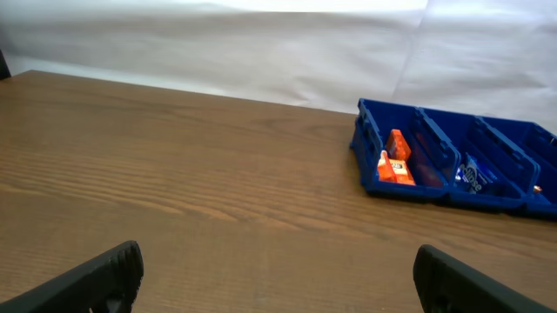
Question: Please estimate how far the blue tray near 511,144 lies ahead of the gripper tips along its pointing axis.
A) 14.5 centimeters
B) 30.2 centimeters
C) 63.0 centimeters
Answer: B)

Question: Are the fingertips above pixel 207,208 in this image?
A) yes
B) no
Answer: B)

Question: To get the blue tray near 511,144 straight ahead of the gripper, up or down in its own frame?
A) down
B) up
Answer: A)

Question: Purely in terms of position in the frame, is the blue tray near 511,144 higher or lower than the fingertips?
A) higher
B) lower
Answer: A)

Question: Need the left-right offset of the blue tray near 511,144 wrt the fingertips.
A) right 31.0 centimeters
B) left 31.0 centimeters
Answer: A)

